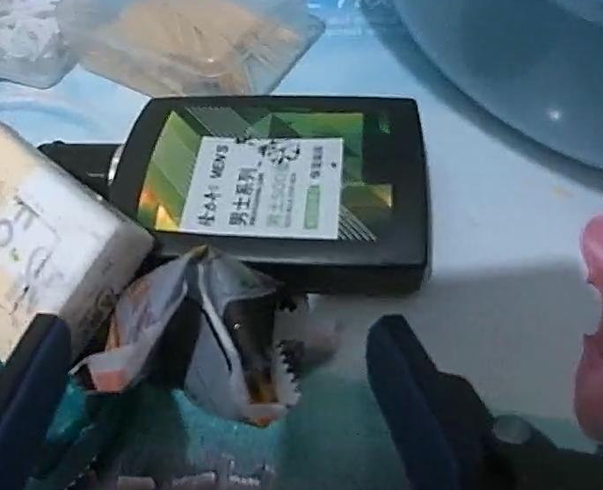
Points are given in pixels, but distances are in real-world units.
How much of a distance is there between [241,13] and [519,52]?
0.337 feet

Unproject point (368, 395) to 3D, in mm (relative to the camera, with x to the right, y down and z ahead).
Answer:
(18, 39, 137)

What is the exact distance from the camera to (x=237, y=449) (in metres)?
0.131

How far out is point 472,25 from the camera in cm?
13.6

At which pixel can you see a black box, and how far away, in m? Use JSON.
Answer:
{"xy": [279, 193], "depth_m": 0.142}

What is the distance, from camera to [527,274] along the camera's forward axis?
0.151 meters

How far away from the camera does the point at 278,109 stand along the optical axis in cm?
15.9

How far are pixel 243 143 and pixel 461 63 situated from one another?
2.90 inches

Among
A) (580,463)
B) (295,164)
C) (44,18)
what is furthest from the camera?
(44,18)

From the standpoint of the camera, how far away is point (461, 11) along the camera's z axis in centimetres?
13.5

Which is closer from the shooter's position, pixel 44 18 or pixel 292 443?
pixel 292 443

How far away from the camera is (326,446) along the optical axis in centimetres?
13.1

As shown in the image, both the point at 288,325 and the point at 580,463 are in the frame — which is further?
the point at 288,325

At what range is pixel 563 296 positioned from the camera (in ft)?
0.481

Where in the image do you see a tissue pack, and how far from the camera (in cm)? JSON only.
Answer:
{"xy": [25, 235], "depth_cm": 11.9}

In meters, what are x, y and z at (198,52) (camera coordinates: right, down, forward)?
(-0.036, -0.068, 0.181)

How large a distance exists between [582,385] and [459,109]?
103 mm

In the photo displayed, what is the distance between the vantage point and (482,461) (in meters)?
0.075

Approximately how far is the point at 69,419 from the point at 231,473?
4.3cm
